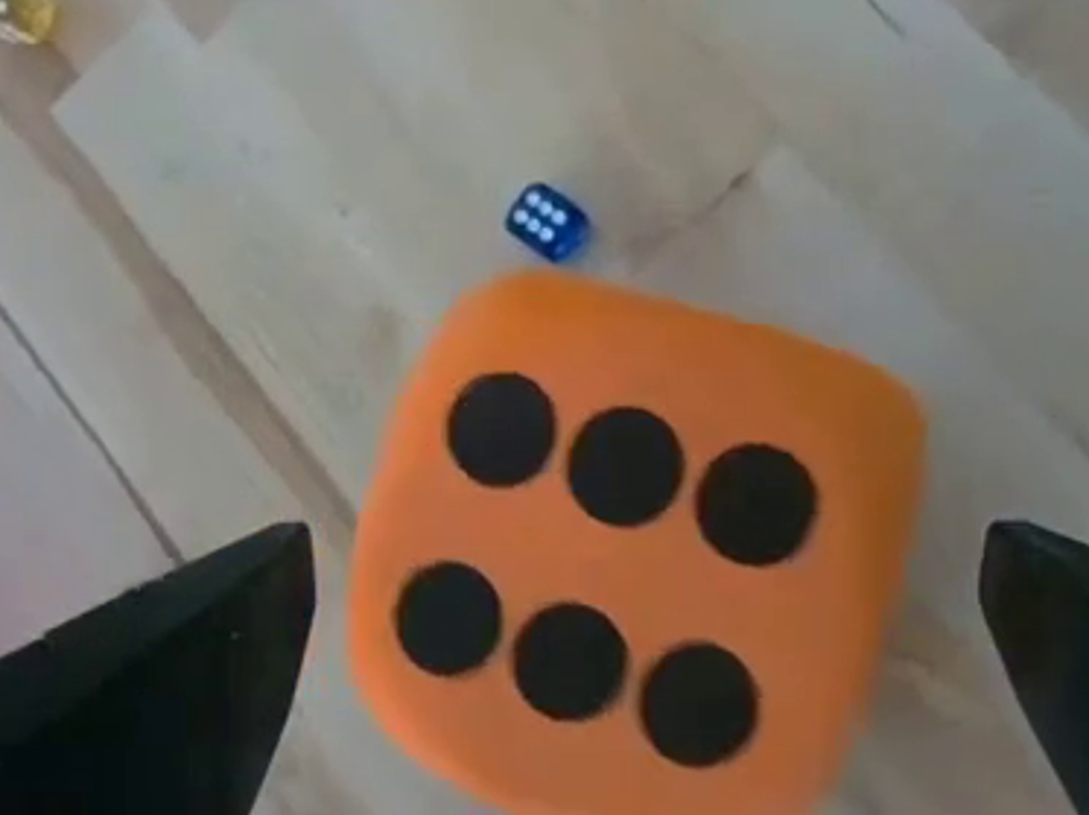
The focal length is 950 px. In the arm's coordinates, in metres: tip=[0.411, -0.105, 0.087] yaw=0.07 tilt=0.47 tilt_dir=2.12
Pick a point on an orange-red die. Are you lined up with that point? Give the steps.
Orange-red die: pixel (635, 574)
Where the gripper would land: (679, 540)
Offset right in the image ≈ -0.006 m
Offset up in the image ≈ -0.005 m
Image right, in the arm's axes = (cos(yaw), sin(yaw)) = (cos(0.07), sin(0.07)) = (0.998, 0.070)
Image up, in the arm's axes = (-sin(yaw), cos(yaw)) = (-0.070, 0.998)
Move = offset right * image right + offset up * image up = -0.006 * (0.998, 0.070) + (-0.005) * (-0.070, 0.998) = (-0.006, -0.005) m
New position = tip + move = (0.411, -0.105) + (-0.006, -0.005) = (0.405, -0.110) m
Distance to move = sqrt((-0.006)^2 + (-0.005)^2) = 0.008 m
Lined up (within 0.02 m)? 0.008 < 0.02, so yes
